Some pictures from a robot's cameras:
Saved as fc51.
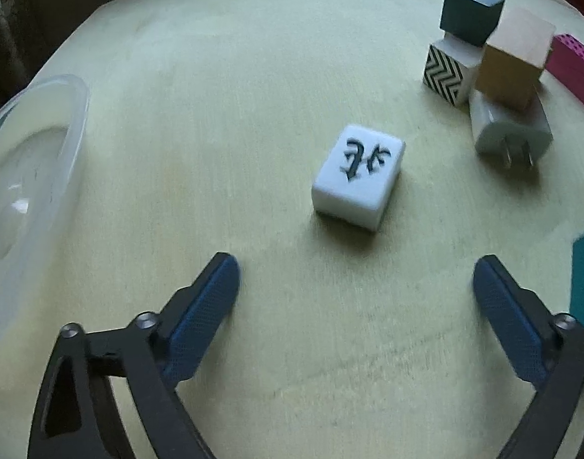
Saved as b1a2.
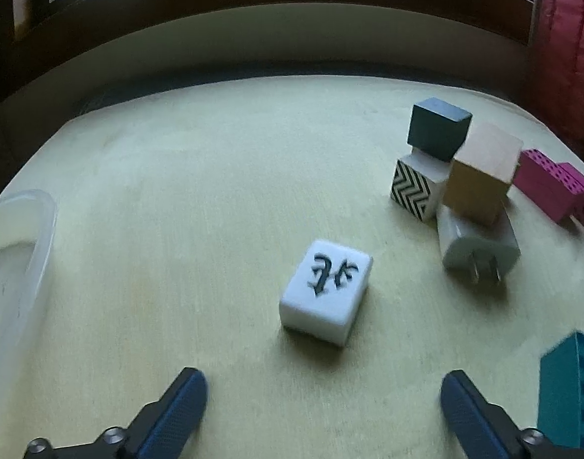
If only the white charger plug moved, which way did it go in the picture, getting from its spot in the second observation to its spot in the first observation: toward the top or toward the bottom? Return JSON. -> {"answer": "toward the top"}
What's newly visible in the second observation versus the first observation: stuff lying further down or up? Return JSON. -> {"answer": "up"}
